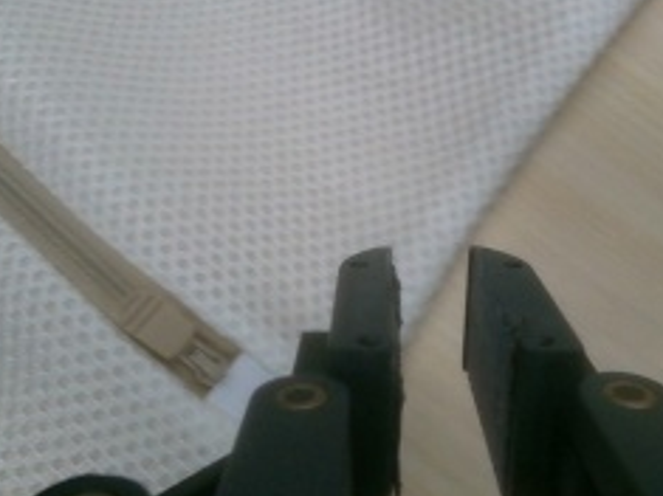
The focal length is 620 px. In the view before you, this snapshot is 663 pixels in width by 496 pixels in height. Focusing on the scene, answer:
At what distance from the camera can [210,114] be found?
0.17 meters

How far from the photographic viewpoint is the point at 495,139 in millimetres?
154

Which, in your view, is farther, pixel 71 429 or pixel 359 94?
pixel 359 94

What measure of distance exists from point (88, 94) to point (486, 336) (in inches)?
5.25

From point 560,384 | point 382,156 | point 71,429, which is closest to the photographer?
point 560,384

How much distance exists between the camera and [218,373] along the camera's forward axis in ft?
0.43

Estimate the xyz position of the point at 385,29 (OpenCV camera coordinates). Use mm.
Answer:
(15, -60, 169)

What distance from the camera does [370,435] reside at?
0.07 metres

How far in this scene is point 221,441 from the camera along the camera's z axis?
0.384 feet

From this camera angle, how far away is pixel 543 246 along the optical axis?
0.15m

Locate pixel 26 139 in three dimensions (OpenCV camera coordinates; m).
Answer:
(-0.079, -0.028, 0.166)

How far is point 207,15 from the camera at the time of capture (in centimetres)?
18.0

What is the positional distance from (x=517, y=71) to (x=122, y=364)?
12.0 cm

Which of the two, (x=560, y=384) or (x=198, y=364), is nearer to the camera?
(x=560, y=384)

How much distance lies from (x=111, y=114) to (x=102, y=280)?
0.155 ft

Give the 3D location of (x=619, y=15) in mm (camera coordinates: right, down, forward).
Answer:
(77, -62, 159)

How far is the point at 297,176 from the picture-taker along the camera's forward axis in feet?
0.52

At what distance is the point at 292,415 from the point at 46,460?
0.269 feet

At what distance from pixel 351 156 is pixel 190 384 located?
0.228 feet

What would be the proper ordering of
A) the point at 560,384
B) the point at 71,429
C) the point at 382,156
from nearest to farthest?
the point at 560,384, the point at 71,429, the point at 382,156

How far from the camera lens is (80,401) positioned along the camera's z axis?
0.13 meters

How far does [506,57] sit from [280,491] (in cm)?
13.9
